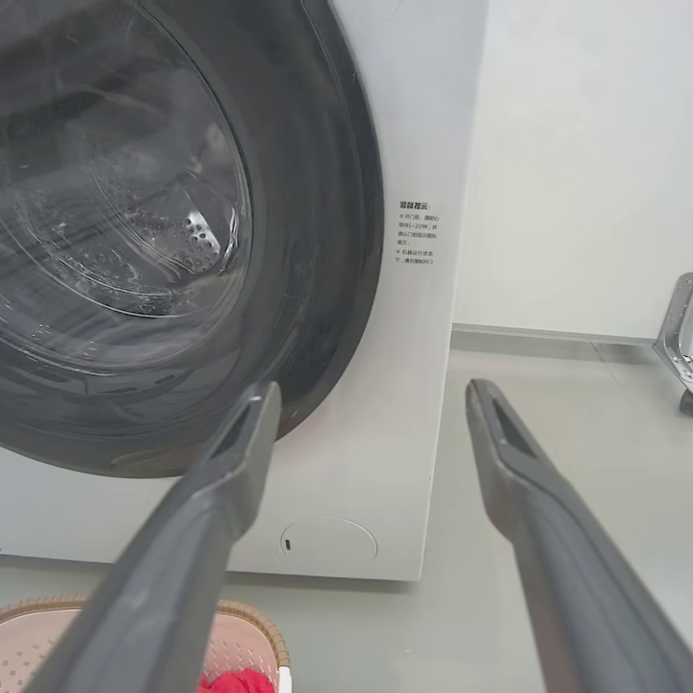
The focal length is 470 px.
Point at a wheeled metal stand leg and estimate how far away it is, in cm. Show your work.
Location: (669, 347)
Endpoints: (673, 293), (689, 415)
Size in the image = √((689 - 673)² + (415 - 293)²) = 123 px
True size ≈ 27.4 cm
Depth = focal length × true size / size in the image = 470 × 27.4 / 123 = 104.7 cm
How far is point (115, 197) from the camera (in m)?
0.417
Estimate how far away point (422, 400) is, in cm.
46.1
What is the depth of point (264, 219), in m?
0.363
